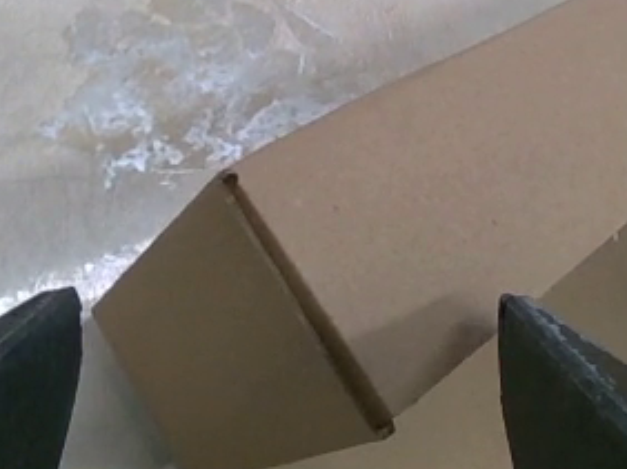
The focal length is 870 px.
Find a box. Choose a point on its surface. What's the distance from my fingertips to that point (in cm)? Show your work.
Where the fingertips would meet: at (286, 315), depth ≈ 14.8 cm
Box: at (336, 270), depth ≈ 14.4 cm
Ahead = object depth - fingertip depth = 14.4 - 14.8 = -0.4 cm
Right of the fingertips ≈ 0.9 cm
Down from the fingertips ≈ -0.8 cm
Total distance = √(ahead² + right² + down²) = √((-0.4)² + 0.9² + (-0.8)²) = 1.3 cm
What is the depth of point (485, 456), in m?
0.262
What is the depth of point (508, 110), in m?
0.177
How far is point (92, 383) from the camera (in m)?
0.222
